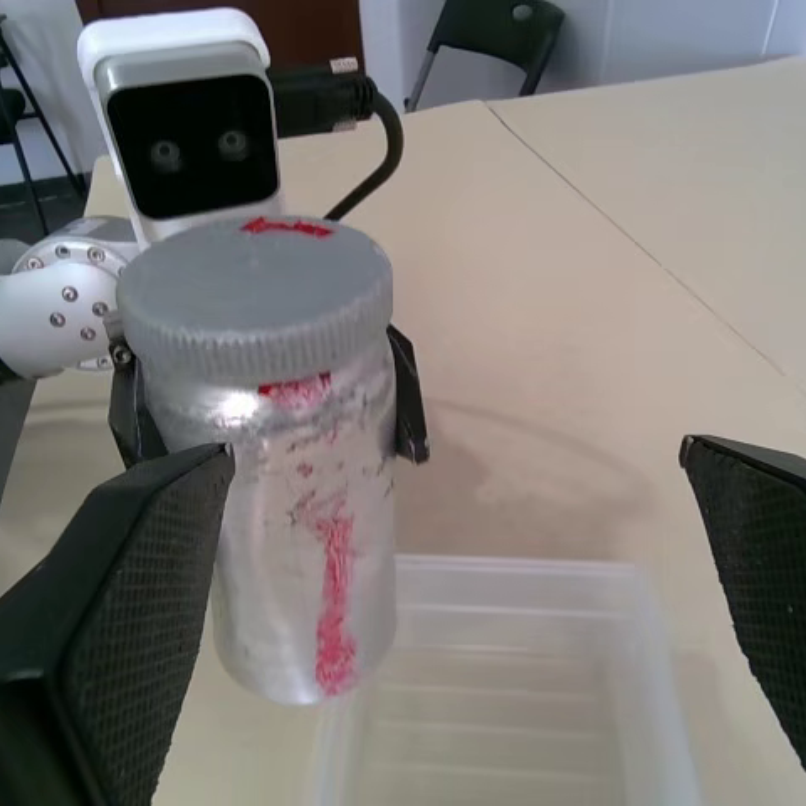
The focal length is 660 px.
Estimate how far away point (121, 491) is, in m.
0.076
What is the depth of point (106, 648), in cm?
6.1
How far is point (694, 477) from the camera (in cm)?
10.2
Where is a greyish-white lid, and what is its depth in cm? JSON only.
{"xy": [249, 301], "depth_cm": 11.4}
